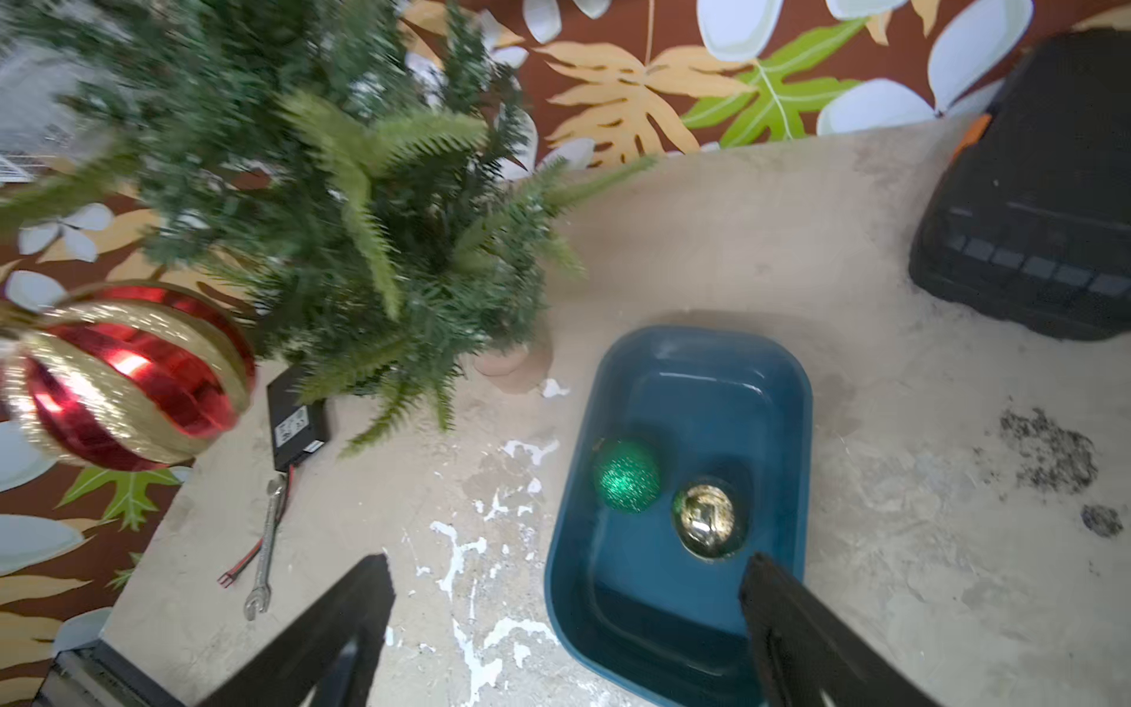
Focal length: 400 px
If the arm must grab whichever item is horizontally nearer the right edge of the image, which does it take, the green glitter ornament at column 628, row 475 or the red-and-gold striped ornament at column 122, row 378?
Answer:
the green glitter ornament
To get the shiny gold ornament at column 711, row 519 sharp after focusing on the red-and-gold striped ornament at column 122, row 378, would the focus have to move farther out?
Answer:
yes
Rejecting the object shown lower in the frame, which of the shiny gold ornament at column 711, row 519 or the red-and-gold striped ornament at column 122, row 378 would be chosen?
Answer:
the red-and-gold striped ornament
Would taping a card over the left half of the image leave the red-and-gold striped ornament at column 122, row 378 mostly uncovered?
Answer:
no
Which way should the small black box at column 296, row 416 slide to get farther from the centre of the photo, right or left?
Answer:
left
